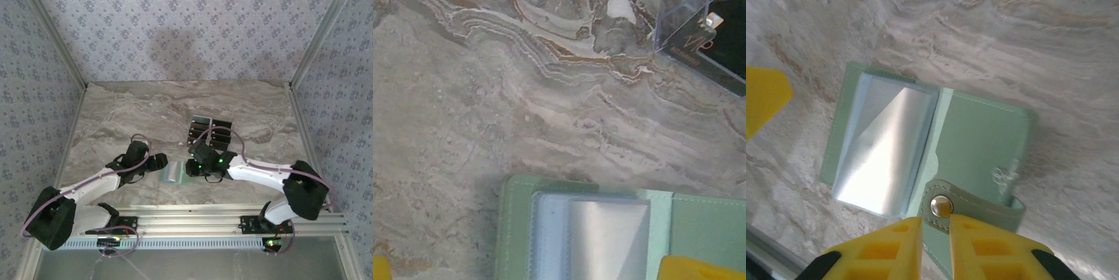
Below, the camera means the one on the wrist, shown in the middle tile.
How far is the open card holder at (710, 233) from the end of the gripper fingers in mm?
The fingertips are 127 millimeters from the open card holder at (710, 233).
